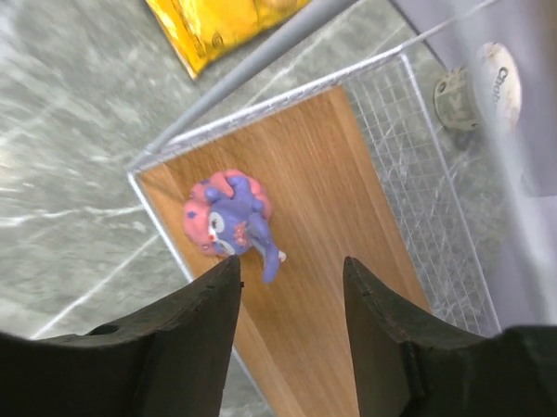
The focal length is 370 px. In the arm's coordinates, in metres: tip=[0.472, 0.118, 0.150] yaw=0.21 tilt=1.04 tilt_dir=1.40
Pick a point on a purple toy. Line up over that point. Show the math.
Purple toy: pixel (238, 224)
Going straight down, the gripper lands at: (203, 254)
Gap right in the image ≈ 0.002 m
Gap up in the image ≈ 0.020 m
Image right, in the arm's axes = (cos(yaw), sin(yaw)) = (cos(0.21), sin(0.21)) = (0.978, 0.208)
Image up, in the arm's axes = (-sin(yaw), cos(yaw)) = (-0.208, 0.978)
Move = gap right × image right + gap up × image up = 0.002 × (0.978, 0.208) + 0.020 × (-0.208, 0.978) = (-0.002, 0.020) m
Goal = tip + move = (0.472, 0.118) + (-0.002, 0.020) = (0.470, 0.138) m
Length of the move = √((-0.002)² + 0.020²) = 0.02010 m
Already lined up (within 0.02 m)? 0.02010 ≥ 0.02, so no
